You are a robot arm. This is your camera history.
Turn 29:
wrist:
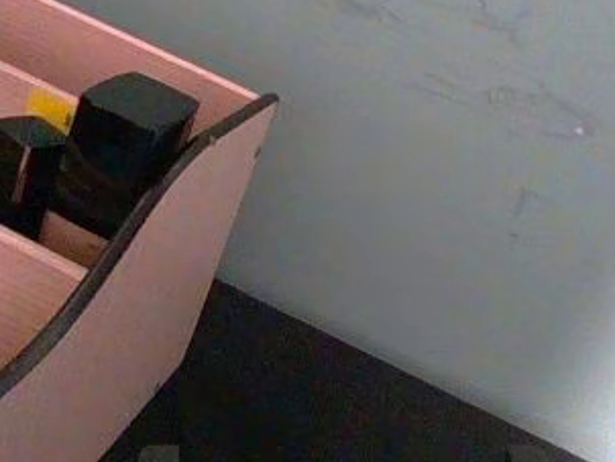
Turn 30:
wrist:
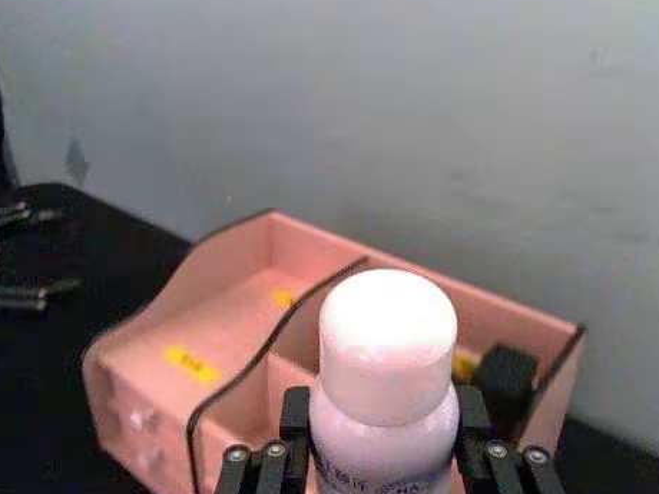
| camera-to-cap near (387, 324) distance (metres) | 0.13 |
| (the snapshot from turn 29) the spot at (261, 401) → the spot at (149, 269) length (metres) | 0.14 |
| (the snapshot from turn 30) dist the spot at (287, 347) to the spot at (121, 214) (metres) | 0.52 |
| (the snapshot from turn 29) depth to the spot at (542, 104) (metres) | 0.38 |
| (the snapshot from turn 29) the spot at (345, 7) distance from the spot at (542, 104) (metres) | 0.11 |
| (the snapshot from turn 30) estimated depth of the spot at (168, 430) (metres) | 0.38 |
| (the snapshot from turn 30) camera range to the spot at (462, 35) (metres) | 0.42 |
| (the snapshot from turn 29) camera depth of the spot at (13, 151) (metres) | 0.25 |
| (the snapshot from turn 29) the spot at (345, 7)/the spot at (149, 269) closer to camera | spot at (149, 269) |
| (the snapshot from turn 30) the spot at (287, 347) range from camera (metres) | 0.39 |
